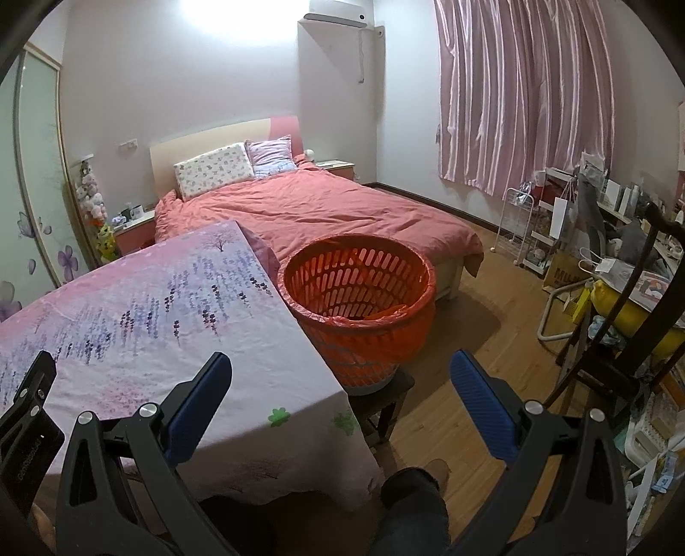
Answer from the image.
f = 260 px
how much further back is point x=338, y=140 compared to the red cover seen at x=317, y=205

Point x=338, y=140 is farther by 1.24 m.

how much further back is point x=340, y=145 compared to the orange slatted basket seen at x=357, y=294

Point x=340, y=145 is farther by 2.14 m.

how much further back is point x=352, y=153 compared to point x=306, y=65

Point x=352, y=153 is farther by 0.83 m.

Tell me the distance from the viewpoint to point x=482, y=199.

Roughly 2.20 m.

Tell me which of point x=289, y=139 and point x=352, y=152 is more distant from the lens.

Point x=352, y=152 is the more distant one.

